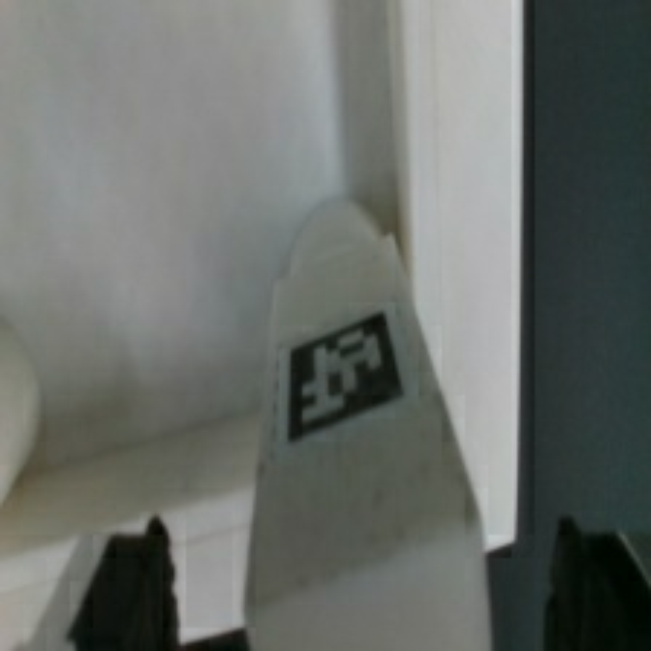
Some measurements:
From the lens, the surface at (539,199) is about 14.5 cm away.
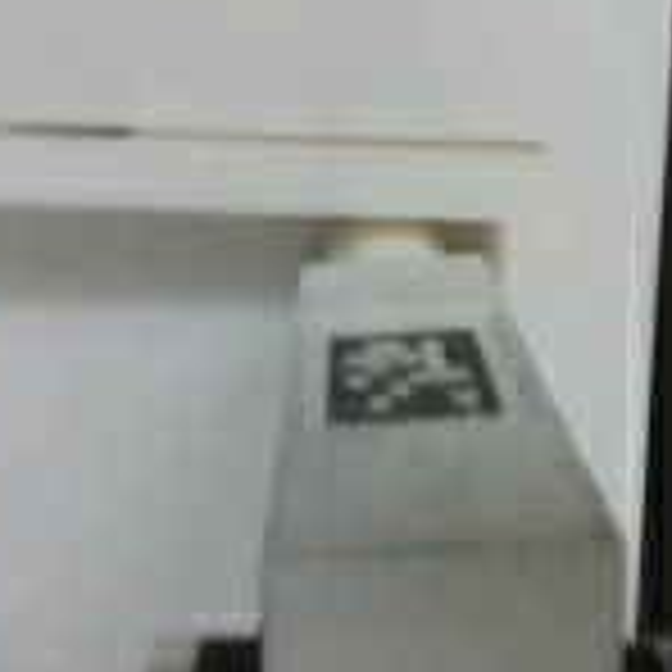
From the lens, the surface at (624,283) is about 12.1 cm away.
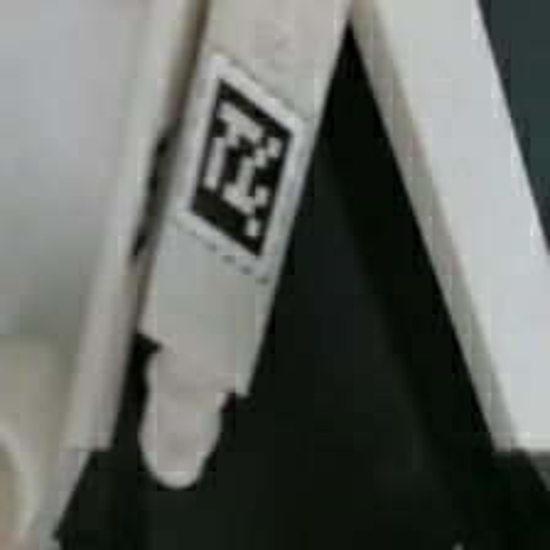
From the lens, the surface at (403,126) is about 10.7 cm away.
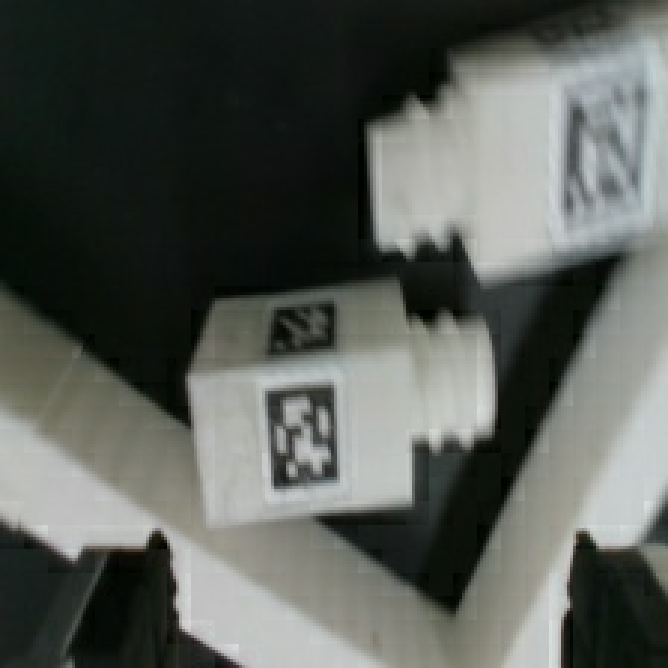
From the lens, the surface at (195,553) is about 14.6 cm away.
